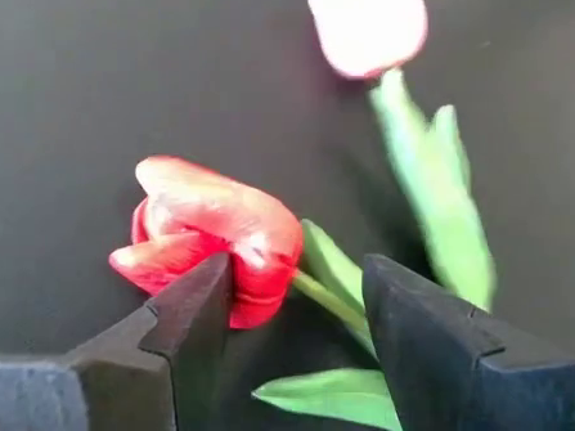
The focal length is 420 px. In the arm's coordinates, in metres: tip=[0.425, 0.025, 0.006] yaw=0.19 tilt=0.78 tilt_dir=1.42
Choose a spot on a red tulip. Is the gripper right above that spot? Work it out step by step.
Red tulip: pixel (211, 239)
Spot straight below the gripper: (294, 279)
Gap right in the image ≈ -0.025 m
Gap up in the image ≈ 0.006 m
Image right, in the arm's axes = (cos(yaw), sin(yaw)) = (cos(0.19), sin(0.19)) = (0.982, 0.189)
Image up, in the arm's axes = (-sin(yaw), cos(yaw)) = (-0.189, 0.982)
Move = gap right × image right + gap up × image up = -0.025 × (0.982, 0.189) + 0.006 × (-0.189, 0.982) = (-0.026, 0.001) m
Goal = tip + move = (0.425, 0.025) + (-0.026, 0.001) = (0.399, 0.026) m
Length of the move = √((-0.026)² + 0.001²) = 0.026 m
Lined up (within 0.02 m)? 0.026 ≥ 0.02, so no
